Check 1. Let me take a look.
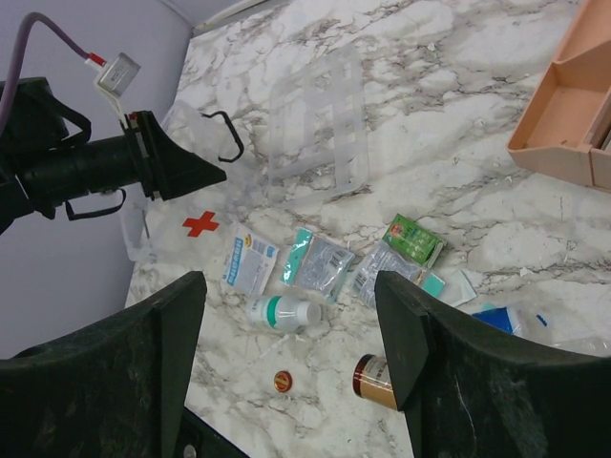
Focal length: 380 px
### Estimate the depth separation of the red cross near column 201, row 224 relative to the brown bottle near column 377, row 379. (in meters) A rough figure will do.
The red cross near column 201, row 224 sits 0.31 m further back.

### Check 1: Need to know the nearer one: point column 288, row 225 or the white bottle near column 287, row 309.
Going with the white bottle near column 287, row 309.

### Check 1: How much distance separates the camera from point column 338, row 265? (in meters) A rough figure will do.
Depth: 0.45 m.

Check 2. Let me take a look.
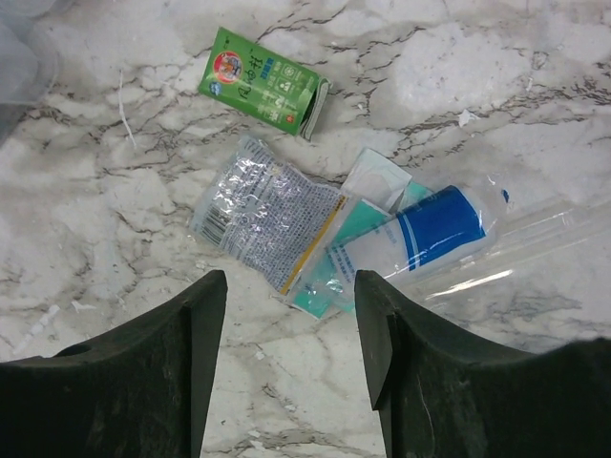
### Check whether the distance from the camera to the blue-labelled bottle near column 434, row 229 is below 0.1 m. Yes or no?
no

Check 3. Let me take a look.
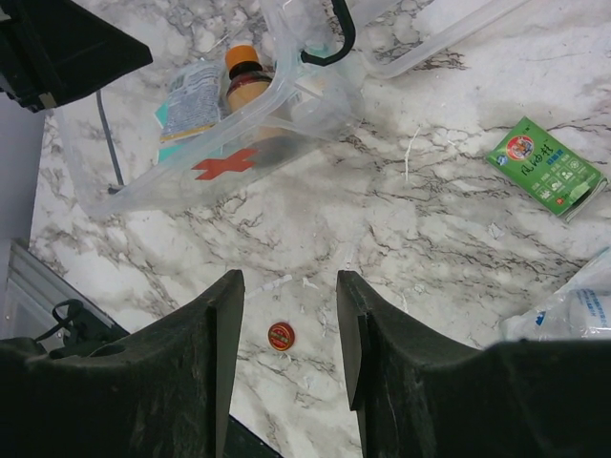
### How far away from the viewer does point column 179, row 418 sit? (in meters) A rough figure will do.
Roughly 0.07 m from the viewpoint.

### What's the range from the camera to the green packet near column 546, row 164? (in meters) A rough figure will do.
It's about 0.22 m away.

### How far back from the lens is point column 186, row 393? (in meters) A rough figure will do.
It's about 0.07 m away.

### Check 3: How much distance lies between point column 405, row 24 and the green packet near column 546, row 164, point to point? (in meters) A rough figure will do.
Around 0.15 m, point to point.

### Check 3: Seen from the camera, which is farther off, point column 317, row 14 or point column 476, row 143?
That's point column 317, row 14.

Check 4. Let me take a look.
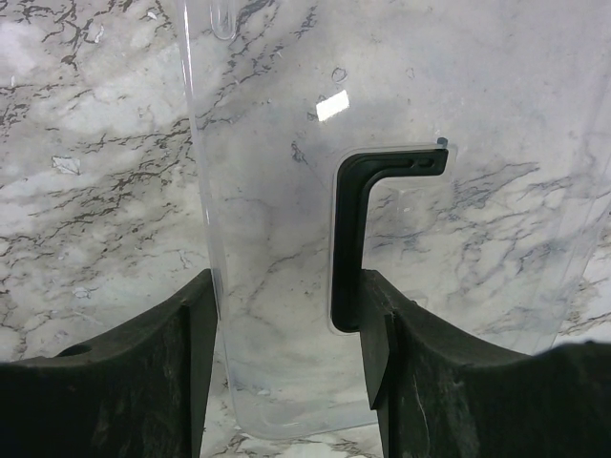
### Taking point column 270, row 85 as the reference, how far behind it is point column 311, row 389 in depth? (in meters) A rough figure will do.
by 0.08 m

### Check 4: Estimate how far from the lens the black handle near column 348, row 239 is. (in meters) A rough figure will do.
0.16 m, roughly.

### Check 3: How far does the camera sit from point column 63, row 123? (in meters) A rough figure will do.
Looks like 0.52 m.

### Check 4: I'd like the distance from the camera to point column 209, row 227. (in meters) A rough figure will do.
Roughly 0.18 m.

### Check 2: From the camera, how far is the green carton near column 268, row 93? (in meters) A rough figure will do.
0.19 m, roughly.

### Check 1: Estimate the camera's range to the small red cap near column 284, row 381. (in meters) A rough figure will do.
It's about 0.48 m away.

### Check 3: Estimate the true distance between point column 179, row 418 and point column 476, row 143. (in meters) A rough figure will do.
That's roughly 0.26 m.

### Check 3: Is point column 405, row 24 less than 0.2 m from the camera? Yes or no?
no

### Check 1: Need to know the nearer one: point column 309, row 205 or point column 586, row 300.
The closer one is point column 586, row 300.

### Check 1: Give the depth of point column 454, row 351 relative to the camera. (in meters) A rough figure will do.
0.08 m or so.

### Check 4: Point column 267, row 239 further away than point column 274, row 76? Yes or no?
yes

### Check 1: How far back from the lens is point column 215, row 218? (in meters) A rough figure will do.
Approximately 0.65 m.

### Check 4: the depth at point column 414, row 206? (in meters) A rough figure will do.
Around 0.18 m.

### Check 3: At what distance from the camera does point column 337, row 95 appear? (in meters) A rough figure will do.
Close to 0.29 m.

